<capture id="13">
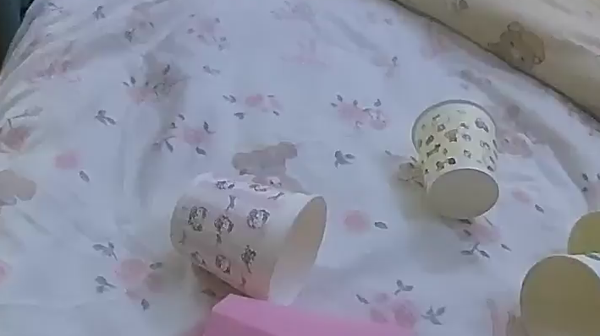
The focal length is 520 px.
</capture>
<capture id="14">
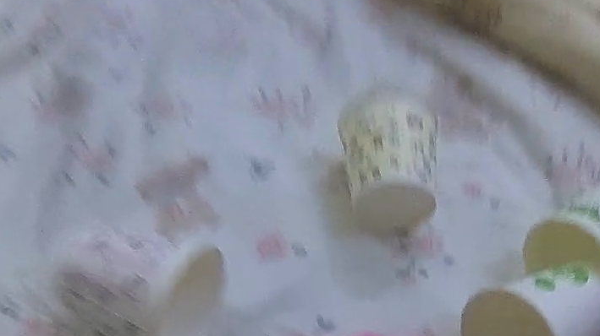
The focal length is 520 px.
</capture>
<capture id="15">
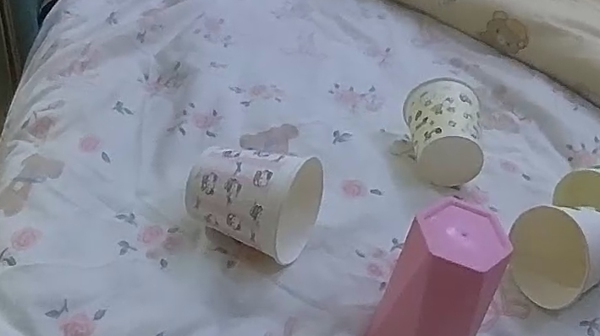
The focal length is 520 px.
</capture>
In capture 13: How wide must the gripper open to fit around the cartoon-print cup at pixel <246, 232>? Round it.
0.06 m
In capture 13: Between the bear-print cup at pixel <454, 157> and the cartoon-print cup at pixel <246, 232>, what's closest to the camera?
the cartoon-print cup
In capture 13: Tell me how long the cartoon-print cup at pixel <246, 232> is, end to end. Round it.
0.09 m
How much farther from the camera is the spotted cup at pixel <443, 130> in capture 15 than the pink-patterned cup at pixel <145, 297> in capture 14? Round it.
0.15 m
